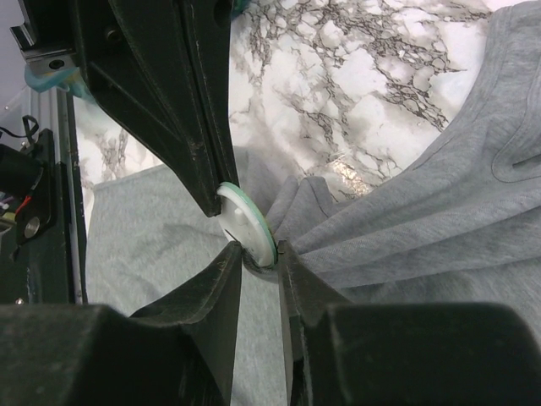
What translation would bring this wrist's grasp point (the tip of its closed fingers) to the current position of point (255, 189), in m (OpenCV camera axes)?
(-0.009, -0.033, 0.138)

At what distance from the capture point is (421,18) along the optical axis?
0.993ft

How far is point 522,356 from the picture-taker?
31 millimetres

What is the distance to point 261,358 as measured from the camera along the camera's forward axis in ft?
0.826

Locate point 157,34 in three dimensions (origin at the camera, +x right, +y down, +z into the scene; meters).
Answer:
(-0.037, -0.054, 0.105)

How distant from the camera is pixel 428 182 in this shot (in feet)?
0.628

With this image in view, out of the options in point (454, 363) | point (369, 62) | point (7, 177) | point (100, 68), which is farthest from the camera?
point (7, 177)

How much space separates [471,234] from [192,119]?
6.65 inches

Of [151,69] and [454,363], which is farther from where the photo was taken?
[151,69]

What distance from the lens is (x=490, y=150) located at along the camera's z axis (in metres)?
0.206

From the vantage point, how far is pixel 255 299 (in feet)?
0.891

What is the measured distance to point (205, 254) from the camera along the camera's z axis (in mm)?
310

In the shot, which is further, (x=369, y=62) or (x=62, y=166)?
(x=62, y=166)

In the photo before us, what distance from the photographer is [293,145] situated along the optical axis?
1.030ft

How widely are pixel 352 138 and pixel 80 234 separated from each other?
1.144ft

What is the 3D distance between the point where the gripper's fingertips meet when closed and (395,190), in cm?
8.9

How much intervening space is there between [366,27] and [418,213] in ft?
0.745

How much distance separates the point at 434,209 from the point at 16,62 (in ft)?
2.540

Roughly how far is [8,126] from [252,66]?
0.548 m

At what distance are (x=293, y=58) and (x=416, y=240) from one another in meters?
0.258

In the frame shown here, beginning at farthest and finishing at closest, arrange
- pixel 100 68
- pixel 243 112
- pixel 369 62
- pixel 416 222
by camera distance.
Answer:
pixel 243 112 > pixel 369 62 > pixel 416 222 > pixel 100 68

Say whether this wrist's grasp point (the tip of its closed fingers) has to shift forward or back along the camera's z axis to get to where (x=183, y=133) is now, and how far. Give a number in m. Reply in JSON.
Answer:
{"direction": "back", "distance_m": 0.023}

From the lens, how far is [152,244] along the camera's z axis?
345 mm

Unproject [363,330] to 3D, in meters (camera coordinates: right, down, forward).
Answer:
(0.009, 0.012, 0.032)

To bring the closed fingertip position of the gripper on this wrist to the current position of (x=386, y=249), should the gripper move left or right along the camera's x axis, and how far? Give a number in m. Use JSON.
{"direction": "right", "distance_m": 0.066}

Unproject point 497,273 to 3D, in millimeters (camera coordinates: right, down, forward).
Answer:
(139, 42, 203)

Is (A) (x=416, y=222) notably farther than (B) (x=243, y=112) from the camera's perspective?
No
